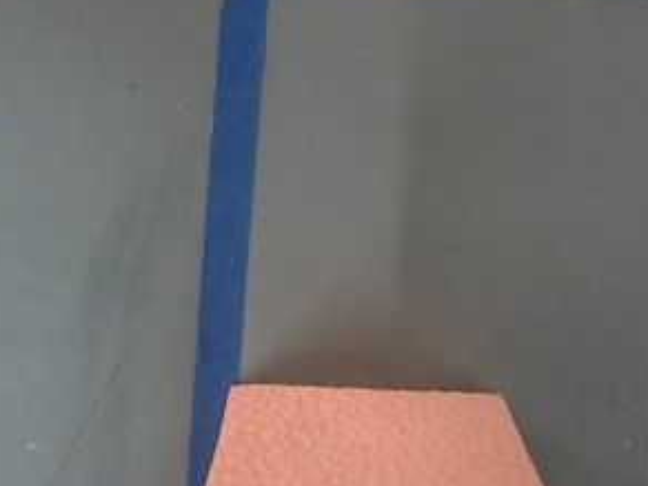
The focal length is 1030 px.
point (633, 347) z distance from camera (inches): 9.0
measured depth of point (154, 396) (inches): 9.2
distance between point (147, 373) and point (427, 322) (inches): 2.5
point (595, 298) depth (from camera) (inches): 8.9
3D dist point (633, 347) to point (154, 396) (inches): 4.2
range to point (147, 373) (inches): 9.1
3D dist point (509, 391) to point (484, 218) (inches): 1.5
